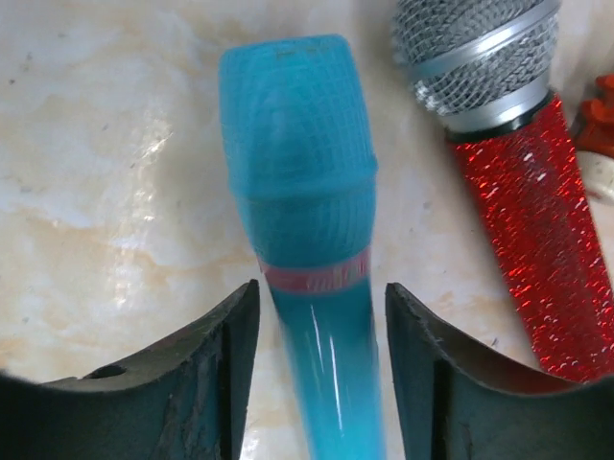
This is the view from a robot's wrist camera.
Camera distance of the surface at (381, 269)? 176mm
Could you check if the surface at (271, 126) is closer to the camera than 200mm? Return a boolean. True
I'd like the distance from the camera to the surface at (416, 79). 128mm
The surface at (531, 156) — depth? 130mm
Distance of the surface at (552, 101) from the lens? 126mm
